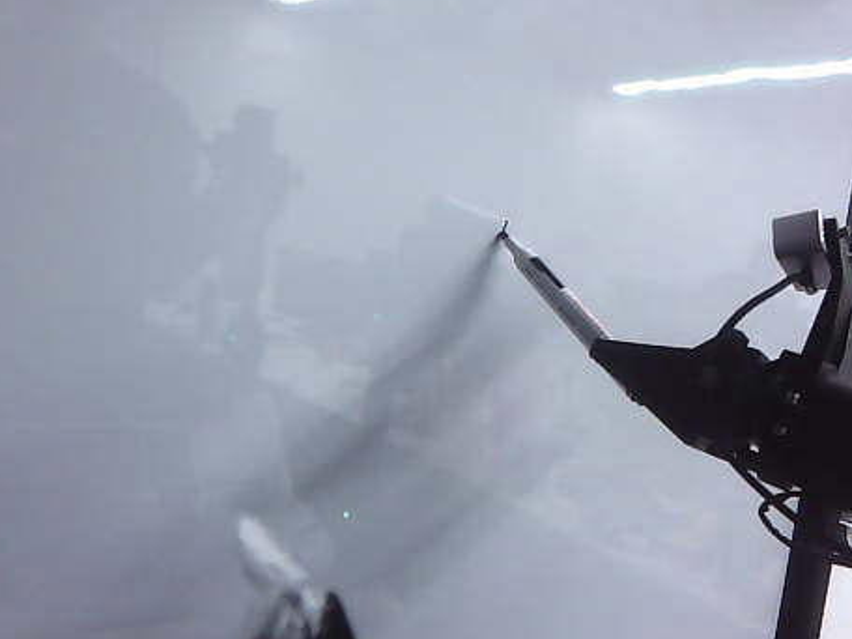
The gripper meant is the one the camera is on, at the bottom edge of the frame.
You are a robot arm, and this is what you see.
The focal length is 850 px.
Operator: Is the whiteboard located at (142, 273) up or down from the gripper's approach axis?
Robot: down
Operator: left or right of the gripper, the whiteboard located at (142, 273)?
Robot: left
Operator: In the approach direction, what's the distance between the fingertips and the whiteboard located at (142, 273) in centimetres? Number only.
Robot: 31.7
